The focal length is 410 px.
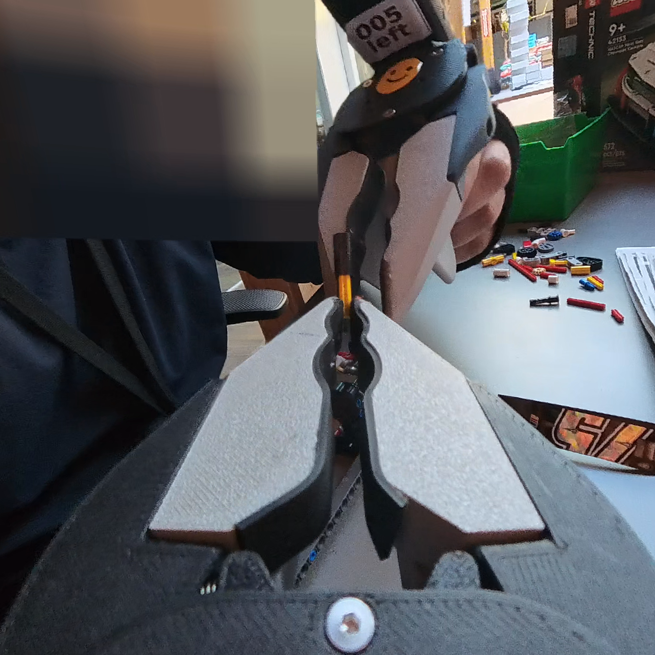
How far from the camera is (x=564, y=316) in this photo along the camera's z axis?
1.103ft

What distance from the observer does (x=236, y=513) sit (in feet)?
0.216

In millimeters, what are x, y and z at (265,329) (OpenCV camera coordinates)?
(-188, 11, 1306)

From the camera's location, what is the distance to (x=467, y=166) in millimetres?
189

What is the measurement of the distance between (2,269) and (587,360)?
0.384 m

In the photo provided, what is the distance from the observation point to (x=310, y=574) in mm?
199

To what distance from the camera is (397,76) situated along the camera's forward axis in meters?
0.219

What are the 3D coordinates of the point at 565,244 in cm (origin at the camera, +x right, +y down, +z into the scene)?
(27.6, -9.4, 46.3)

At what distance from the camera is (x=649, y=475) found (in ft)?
0.635

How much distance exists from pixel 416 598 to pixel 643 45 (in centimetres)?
79.6

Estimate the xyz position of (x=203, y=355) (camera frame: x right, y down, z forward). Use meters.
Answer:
(-0.118, 0.029, 0.405)

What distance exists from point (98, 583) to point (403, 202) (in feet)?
0.523

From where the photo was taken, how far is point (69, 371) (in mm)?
291

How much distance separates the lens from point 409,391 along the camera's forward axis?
0.091 m

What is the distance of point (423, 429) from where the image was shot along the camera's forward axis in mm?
81
